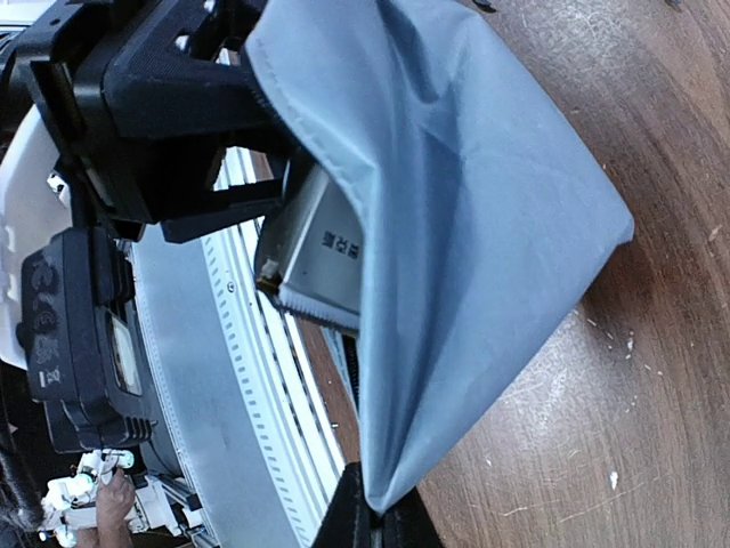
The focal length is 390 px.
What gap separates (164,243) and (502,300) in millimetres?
526

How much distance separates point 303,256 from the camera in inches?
3.39

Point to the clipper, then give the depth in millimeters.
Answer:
(319,246), 87 millimeters

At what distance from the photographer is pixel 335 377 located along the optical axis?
251mm

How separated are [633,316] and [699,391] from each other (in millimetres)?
41

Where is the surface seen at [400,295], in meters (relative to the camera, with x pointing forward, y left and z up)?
(0.071, -0.006, -0.004)

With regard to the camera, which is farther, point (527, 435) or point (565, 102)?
point (527, 435)

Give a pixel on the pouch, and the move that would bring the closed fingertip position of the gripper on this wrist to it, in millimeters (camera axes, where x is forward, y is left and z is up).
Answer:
(479, 206), offset (-17, -20, 68)

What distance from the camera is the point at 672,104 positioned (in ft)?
0.331

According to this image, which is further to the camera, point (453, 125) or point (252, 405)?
point (252, 405)

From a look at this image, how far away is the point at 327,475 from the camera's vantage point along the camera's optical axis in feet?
0.891

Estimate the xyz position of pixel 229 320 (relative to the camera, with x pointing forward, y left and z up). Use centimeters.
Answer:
(35.1, 13.4, -4.7)

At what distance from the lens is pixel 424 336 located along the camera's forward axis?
73mm

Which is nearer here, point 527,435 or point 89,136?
point 89,136

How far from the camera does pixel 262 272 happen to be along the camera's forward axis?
9.2 cm

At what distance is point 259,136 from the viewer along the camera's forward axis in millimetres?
153

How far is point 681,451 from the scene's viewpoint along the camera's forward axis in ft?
0.350

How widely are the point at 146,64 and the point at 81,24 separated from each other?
0.024 m

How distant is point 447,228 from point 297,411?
10.09 inches
